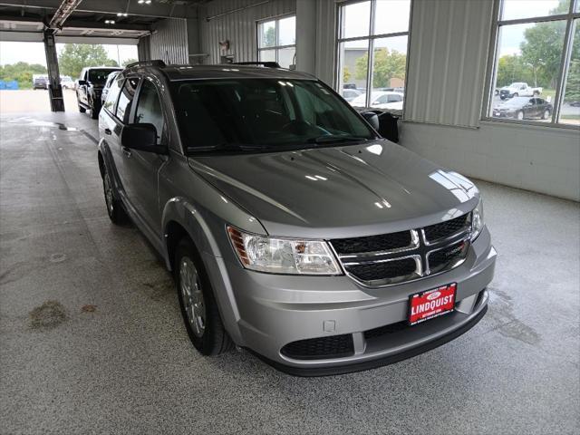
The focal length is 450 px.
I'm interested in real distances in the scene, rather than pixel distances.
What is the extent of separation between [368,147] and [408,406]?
156 centimetres

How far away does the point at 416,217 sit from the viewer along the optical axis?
2021 mm

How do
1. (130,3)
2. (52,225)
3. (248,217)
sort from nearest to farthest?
(248,217), (52,225), (130,3)

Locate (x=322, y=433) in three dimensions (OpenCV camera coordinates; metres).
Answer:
(0.14, 0.97, 2.02)

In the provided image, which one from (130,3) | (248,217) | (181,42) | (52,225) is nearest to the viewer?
(248,217)

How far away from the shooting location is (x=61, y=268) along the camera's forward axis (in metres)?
3.78

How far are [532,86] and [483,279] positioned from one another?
18.3ft

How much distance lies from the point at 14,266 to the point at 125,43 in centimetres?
2507

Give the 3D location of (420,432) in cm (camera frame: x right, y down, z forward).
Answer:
(59, 97, 203)

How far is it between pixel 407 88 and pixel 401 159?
634 centimetres

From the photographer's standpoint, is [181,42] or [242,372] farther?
[181,42]

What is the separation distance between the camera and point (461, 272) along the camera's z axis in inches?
84.5

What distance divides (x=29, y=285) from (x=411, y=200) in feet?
9.76

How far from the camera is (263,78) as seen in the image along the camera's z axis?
3.23 meters

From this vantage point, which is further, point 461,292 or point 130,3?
point 130,3

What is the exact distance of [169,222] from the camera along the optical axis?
8.59 feet

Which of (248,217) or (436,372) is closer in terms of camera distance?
(248,217)

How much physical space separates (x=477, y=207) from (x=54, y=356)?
2486 millimetres

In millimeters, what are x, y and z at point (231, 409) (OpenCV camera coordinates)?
(-281, 921, 2166)

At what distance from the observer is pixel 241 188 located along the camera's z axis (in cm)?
218

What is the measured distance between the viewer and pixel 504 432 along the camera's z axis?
2037 millimetres

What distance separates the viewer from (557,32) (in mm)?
6160

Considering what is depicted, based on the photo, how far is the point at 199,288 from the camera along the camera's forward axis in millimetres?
2395
